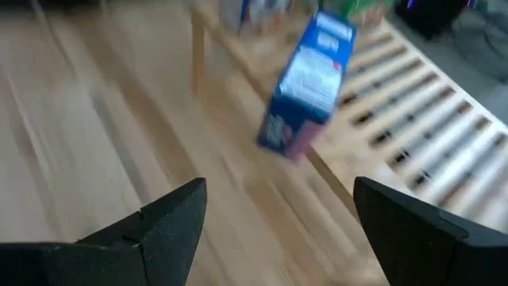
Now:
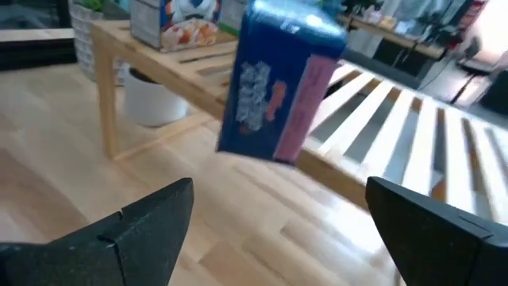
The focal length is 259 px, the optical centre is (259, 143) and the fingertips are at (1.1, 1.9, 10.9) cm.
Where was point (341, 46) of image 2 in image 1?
[324, 119]
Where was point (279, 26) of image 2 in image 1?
[290, 102]
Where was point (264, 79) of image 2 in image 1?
[280, 123]
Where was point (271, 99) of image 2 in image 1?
[284, 133]
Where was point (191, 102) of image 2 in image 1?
[252, 89]
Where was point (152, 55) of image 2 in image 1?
[232, 41]
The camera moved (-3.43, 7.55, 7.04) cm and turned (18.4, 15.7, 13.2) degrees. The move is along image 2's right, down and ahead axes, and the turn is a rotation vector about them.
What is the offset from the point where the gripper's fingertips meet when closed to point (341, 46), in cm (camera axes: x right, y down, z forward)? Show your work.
Match in image 1: (324, 119)
Lens distortion: small
Without the rotation = (324, 119) rotated by (-18.4, -15.7, -13.2) degrees = (255, 197)
Disparity in y = 197 - 46 = 151 px
Pixels from centre = 197 - 143 = 54 px
Depth = (focal length · move down - pixels from centre · move ahead) / disparity = (259 · 7.55 - 54 · 7.04) / 151 = (1955.45 - 380.16) / 151 = 1575.29 / 151 = 10.4 cm
Right of the camera = (x - centre x) · depth / focal length = (341 - 259) · 10.4 / 259 = 3.3 cm
Down from the camera = (y - centre y) · depth / focal length = (46 - 143) · 10.4 / 259 = -3.9 cm
From the fingertips = (right, down, depth) - fingertips = (3.3, -3.9, 10.4) - (1.1, 1.9, 10.9) = (2.2, -5.8, -0.5) cm
Is that point where the fingertips would close? no
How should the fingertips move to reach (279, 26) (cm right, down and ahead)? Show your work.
Match in image 1: (290, 102)
Lens distortion: small
Without the rotation = (290, 102) rotated by (-18.4, -15.7, -13.2) degrees = (218, 188)
Disparity in y = 188 - 26 = 162 px
Pixels from centre = 188 - 143 = 45 px
Depth = (focal length · move down - pixels from centre · move ahead) / disparity = (259 · 7.55 - 45 · 7.04) / 162 = (1955.45 - 316.8) / 162 = 1638.65 / 162 = 10.1 cm
Right of the camera = (x - centre x) · depth / focal length = (279 - 259) · 10.1 / 259 = 0.8 cm
Down from the camera = (y - centre y) · depth / focal length = (26 - 143) · 10.1 / 259 = -4.6 cm
From the fingertips = (right, down, depth) - fingertips = (0.8, -4.6, 10.1) - (1.1, 1.9, 10.9) = (-0.3, -6.5, -0.8) cm
Is that point where the fingertips would close? no
